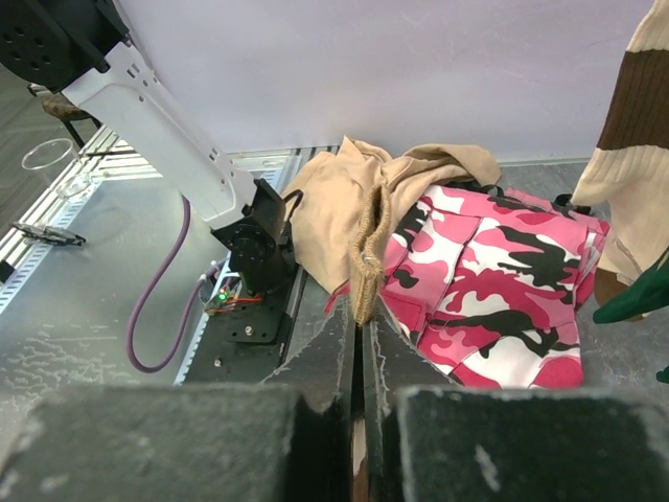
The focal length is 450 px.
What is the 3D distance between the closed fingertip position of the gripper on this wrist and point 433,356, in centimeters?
35.4

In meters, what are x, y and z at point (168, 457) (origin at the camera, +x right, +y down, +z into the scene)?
(-0.011, 0.014, 0.032)

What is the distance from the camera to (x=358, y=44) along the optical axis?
68.4 centimetres

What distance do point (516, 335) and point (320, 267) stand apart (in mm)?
260

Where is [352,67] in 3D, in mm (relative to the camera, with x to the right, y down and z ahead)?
(30, -290, 714)

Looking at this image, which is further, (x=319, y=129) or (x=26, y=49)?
(x=319, y=129)

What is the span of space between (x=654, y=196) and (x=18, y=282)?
0.866 meters

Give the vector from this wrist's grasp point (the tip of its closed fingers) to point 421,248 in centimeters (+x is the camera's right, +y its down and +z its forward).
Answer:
(10.3, -2.1, 42.3)

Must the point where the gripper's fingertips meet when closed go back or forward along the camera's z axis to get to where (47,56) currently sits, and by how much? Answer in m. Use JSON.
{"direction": "forward", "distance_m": 0.215}

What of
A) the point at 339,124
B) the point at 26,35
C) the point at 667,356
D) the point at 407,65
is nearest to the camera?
the point at 26,35

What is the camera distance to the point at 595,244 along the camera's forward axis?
52.2 cm

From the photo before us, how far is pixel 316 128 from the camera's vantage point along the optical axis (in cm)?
81.1

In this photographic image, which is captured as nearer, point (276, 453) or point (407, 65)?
point (276, 453)

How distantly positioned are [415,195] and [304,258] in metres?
0.172

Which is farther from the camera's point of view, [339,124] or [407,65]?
[339,124]

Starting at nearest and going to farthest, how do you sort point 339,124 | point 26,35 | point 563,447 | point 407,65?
point 563,447, point 26,35, point 407,65, point 339,124

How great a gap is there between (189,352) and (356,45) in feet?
1.650

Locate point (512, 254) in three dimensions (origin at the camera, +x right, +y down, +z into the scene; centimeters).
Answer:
(21.3, 0.4, 52.5)

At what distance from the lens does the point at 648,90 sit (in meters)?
0.254

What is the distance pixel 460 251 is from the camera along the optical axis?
1.798 feet

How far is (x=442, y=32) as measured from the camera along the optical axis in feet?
2.123

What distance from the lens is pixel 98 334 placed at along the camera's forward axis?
643 millimetres

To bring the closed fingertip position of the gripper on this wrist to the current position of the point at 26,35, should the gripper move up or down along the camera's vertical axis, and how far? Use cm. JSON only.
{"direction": "up", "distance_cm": 17.7}

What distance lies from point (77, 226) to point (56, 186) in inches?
4.85

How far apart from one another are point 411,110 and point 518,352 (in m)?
0.452

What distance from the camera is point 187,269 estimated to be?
0.694 m

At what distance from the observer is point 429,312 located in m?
0.504
